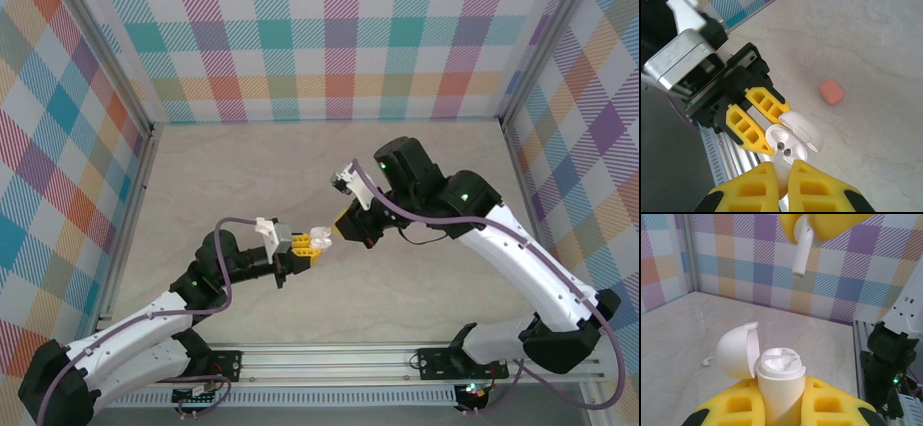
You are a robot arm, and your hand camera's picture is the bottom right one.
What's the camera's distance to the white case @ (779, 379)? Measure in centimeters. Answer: 6.6 cm
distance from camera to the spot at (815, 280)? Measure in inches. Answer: 27.7 in
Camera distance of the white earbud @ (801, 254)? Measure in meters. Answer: 0.075 m
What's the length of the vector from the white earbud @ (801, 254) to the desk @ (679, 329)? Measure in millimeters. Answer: 583 mm
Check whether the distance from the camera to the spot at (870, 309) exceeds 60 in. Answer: no
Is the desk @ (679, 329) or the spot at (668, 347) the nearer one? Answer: the spot at (668, 347)
